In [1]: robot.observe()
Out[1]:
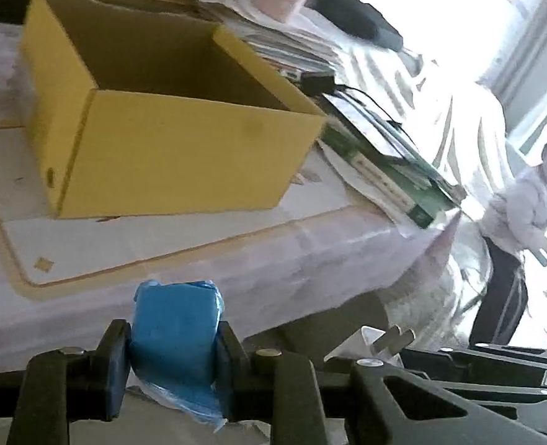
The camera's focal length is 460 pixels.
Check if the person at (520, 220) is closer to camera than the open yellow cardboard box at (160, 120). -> No
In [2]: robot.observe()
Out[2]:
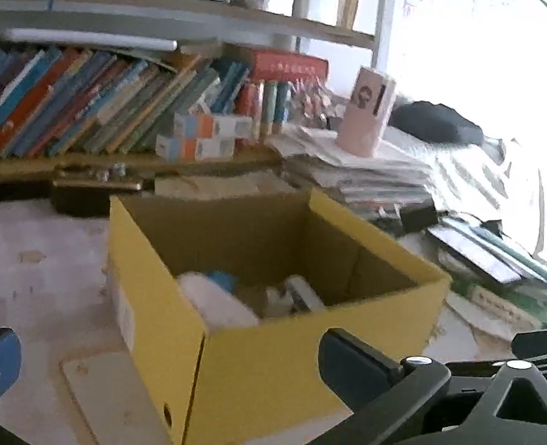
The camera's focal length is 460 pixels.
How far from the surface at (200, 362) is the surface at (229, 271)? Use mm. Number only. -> 261
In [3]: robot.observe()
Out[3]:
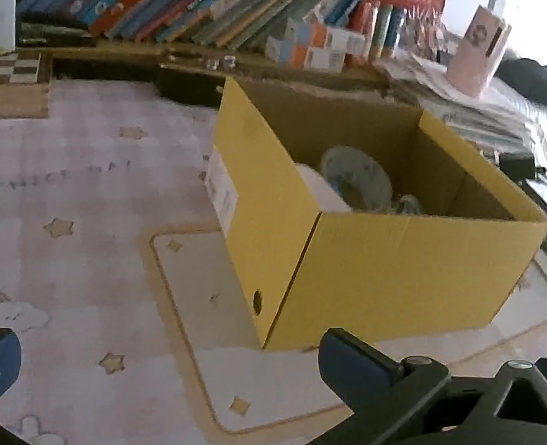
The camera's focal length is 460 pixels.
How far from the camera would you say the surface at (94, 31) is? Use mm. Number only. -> 675
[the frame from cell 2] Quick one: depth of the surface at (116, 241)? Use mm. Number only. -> 404
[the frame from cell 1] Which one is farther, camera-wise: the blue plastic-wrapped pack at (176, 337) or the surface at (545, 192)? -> surface at (545, 192)
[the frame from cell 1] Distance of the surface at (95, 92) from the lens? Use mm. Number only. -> 275
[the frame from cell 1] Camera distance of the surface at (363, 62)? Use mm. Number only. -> 1519
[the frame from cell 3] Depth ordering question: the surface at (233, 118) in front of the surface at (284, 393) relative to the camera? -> No
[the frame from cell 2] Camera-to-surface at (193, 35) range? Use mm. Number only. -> 916
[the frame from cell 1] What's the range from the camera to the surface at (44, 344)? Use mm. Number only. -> 282
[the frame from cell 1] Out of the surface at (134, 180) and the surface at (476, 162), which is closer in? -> surface at (134, 180)
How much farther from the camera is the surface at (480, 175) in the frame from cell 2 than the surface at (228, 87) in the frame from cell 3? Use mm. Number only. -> 1192
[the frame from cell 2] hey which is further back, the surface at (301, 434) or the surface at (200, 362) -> surface at (301, 434)
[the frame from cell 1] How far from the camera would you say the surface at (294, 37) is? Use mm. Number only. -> 875
